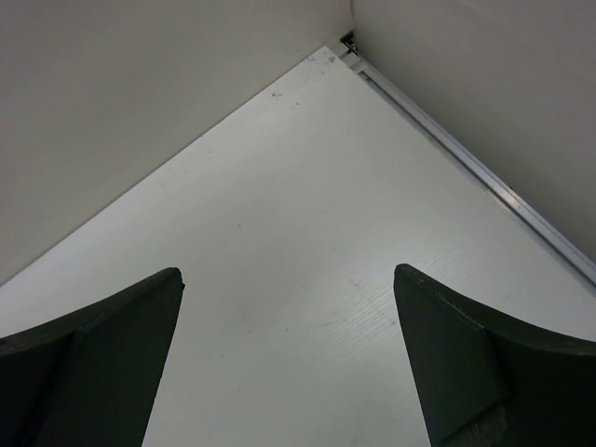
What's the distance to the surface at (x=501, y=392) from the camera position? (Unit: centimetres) 7.0
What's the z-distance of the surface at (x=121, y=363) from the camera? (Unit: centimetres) 9.9
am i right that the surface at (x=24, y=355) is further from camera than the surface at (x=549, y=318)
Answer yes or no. no
